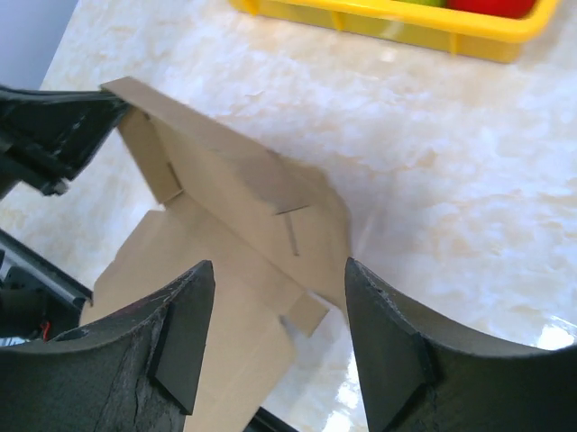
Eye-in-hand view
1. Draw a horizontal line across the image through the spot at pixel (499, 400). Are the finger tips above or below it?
above
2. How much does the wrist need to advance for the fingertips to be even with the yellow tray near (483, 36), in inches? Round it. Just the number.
8
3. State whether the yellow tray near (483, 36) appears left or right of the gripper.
right
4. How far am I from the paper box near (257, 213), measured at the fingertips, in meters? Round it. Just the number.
0.13
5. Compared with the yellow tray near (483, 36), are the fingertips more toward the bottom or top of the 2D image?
bottom
